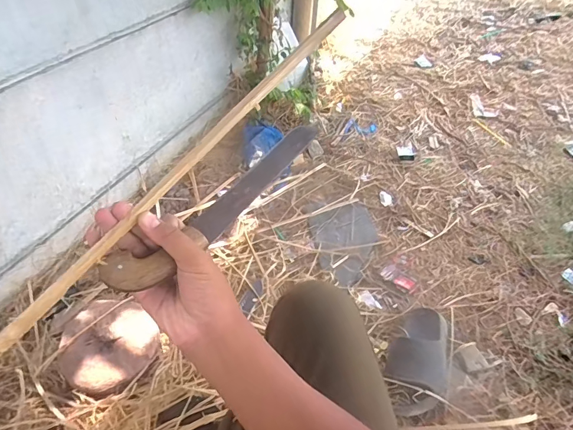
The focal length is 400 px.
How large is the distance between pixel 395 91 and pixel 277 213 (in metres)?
0.996

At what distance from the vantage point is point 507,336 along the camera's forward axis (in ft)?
3.123

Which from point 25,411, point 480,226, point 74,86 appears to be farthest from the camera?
point 480,226

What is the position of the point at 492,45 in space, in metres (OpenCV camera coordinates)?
(1.094, -0.900, 2.178)

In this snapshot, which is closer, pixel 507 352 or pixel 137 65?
pixel 507 352

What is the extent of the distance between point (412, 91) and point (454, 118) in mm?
278

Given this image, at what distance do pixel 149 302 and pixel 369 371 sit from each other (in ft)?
0.973

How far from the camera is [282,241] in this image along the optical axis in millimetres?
1214

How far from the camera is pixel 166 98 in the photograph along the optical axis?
1363 millimetres

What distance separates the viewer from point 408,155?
1.537 metres

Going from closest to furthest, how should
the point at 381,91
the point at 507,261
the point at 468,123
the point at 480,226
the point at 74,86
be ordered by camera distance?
the point at 74,86, the point at 507,261, the point at 480,226, the point at 468,123, the point at 381,91

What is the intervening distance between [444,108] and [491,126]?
216mm

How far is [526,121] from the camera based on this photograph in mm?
1685

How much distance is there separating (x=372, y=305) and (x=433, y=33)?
75.27 inches

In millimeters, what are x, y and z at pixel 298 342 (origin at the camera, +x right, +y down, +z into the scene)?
(15, 162, 508)

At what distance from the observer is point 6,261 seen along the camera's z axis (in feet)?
3.207

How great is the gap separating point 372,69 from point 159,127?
4.066 ft

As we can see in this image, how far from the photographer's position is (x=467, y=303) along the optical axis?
1.042 meters

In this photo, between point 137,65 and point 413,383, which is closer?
point 413,383

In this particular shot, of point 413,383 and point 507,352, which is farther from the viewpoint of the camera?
point 507,352

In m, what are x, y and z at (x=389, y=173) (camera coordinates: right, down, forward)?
(0.374, -0.152, 1.478)

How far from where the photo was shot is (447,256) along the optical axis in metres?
1.175

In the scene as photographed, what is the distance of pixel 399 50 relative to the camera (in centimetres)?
225.1
